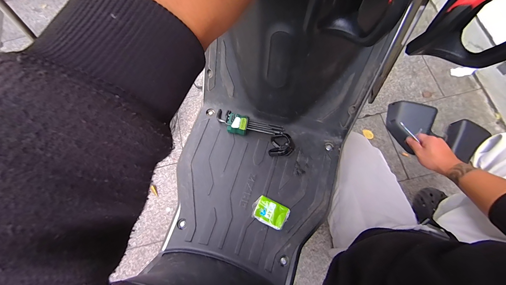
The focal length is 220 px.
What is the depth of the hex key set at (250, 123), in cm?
60.4
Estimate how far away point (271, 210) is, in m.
0.52
